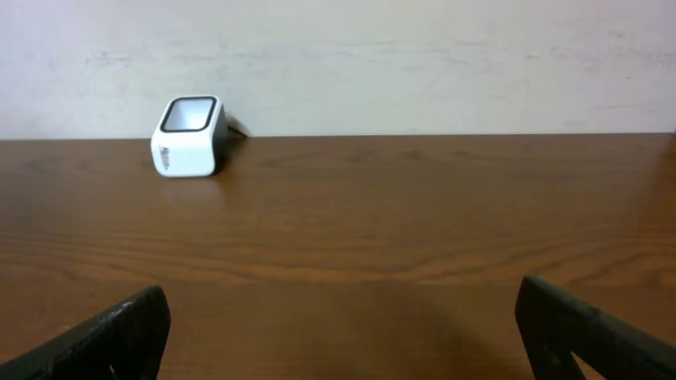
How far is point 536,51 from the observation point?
0.525 metres

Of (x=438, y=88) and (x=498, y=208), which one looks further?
(x=438, y=88)

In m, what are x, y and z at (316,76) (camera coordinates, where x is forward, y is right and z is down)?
(0.560, -0.030, -0.183)

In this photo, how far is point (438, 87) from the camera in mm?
559

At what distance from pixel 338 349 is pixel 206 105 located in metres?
0.415

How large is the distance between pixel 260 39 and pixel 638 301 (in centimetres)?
55.5

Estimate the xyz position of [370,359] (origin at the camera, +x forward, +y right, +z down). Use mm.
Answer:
(250, 26, 125)

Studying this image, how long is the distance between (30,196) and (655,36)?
3.065ft

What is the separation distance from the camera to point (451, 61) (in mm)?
538

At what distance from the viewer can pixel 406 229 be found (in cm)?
37.9

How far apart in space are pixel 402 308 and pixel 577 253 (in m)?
0.192

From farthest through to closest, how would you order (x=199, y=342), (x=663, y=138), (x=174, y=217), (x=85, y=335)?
(x=663, y=138) → (x=174, y=217) → (x=199, y=342) → (x=85, y=335)

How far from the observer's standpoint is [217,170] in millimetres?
515

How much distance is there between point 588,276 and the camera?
30.9cm

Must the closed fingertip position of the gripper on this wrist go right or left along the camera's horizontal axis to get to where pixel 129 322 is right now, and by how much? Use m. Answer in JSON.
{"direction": "left", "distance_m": 0.046}

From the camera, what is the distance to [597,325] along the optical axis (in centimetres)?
6.8

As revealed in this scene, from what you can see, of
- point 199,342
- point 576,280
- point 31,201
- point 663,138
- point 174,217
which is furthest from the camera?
point 663,138

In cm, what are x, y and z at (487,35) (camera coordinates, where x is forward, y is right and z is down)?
(51.7, 23.2, -23.3)

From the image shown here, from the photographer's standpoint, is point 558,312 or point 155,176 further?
point 155,176

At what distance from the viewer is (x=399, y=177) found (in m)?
0.476

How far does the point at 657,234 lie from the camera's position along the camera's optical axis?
355mm

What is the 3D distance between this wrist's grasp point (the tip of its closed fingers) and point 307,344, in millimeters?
190

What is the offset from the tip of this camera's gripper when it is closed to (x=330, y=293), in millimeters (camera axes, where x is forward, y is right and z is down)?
(209, -4, 59)

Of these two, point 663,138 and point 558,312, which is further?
point 663,138

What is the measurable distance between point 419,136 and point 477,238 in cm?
27.4

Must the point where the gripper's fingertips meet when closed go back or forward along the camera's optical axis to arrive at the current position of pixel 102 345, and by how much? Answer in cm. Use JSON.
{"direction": "back", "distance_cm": 2.7}

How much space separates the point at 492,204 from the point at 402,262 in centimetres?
15.8
